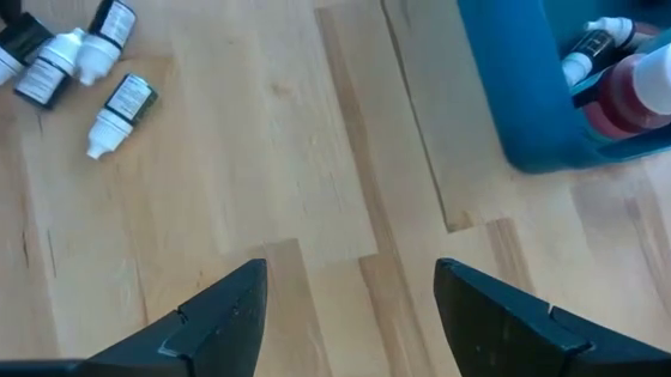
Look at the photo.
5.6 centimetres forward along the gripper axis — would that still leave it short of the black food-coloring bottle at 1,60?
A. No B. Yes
B.

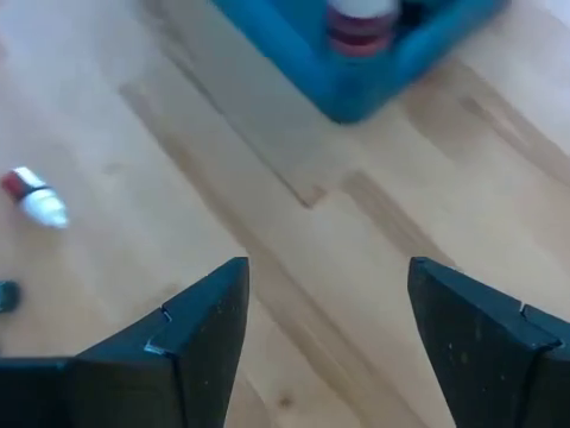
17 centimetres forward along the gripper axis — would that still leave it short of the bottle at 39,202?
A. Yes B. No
B.

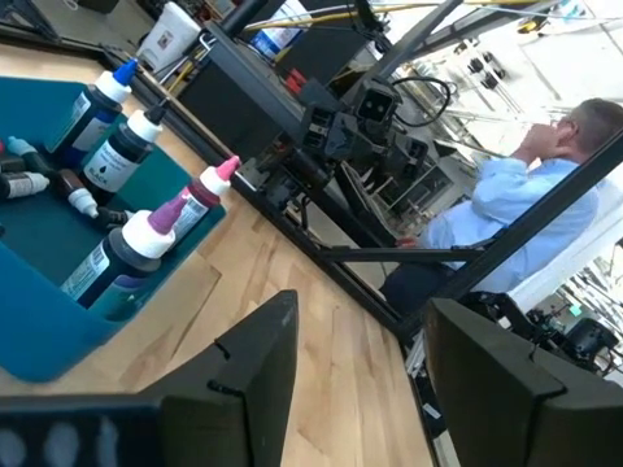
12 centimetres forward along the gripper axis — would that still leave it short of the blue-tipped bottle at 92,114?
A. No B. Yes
B.

